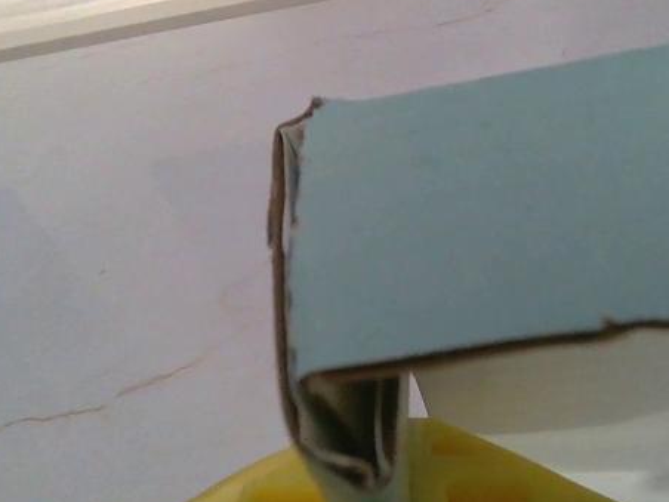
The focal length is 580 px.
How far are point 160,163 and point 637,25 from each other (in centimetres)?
26.1

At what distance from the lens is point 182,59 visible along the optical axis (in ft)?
1.21

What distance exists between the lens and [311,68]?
0.33m

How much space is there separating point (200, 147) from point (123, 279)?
0.09 meters

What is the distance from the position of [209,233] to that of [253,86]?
0.385 ft

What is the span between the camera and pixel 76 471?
18.1 centimetres

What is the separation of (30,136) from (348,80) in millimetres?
179

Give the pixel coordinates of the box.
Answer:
[577,193]

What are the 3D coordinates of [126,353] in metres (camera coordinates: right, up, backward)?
(-0.072, -0.035, -0.210)

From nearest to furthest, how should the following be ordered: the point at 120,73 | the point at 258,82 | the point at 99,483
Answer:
the point at 99,483
the point at 258,82
the point at 120,73

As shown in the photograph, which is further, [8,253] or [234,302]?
[8,253]

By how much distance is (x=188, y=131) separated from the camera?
1.006 ft

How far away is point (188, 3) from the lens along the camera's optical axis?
0.42 m

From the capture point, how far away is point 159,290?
22.8cm

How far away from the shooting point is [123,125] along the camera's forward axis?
1.064ft

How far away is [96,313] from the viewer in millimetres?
226

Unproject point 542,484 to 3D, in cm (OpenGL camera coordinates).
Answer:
(2.5, -2.8, -6.8)

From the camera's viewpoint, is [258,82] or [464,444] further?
[258,82]
